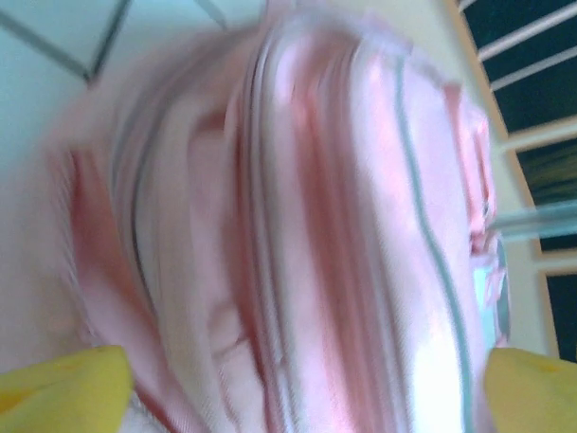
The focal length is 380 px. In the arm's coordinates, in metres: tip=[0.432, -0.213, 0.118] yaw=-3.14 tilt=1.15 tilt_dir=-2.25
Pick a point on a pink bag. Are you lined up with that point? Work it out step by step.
Pink bag: pixel (260, 208)
Where the gripper would land, going straight down: (206, 363)
Error right in the picture ≈ 0.000 m
Error up in the picture ≈ 0.047 m
Picture right, in the arm's axes = (cos(yaw), sin(yaw)) = (cos(-3.14), sin(-3.14)) = (-1.000, -0.002)
Picture up, in the arm's axes = (-sin(yaw), cos(yaw)) = (0.002, -1.000)
Move = error right × picture right + error up × picture up = 0.000 × (-1.000, -0.002) + 0.047 × (0.002, -1.000) = (0.000, -0.047) m
Goal = tip + move = (0.432, -0.213) + (0.000, -0.047) = (0.432, -0.260) m
Length of the move = √(0.000² + (-0.047)²) = 0.047 m
Lined up (within 0.02 m)? 0.047 ≥ 0.02, so no
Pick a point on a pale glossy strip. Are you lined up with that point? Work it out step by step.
Pale glossy strip: pixel (499, 46)
Where the gripper would land, going straight down: (206, 363)
Error right in the picture ≈ 0.305 m
Error up in the picture ≈ 0.322 m
Picture right, in the arm's axes = (cos(yaw), sin(yaw)) = (cos(-3.14), sin(-3.14)) = (-1.000, -0.002)
Picture up, in the arm's axes = (-sin(yaw), cos(yaw)) = (0.002, -1.000)
Move = error right × picture right + error up × picture up = 0.305 × (-1.000, -0.002) + 0.322 × (0.002, -1.000) = (-0.304, -0.323) m
Goal = tip + move = (0.432, -0.213) + (-0.304, -0.323) = (0.128, -0.536) m
Length of the move = √((-0.304)² + (-0.323)²) = 0.444 m
Lined up (within 0.02 m)? 0.444 ≥ 0.02, so no
